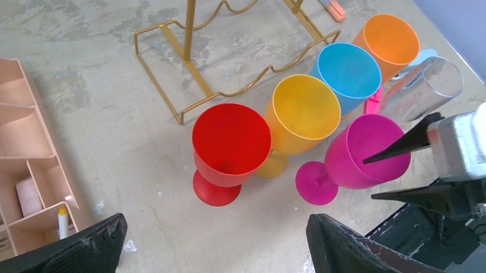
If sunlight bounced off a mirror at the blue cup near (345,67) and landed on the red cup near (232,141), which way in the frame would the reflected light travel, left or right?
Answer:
left
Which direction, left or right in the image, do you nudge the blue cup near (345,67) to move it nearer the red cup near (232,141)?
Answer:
left
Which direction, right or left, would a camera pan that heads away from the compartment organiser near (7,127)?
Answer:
right
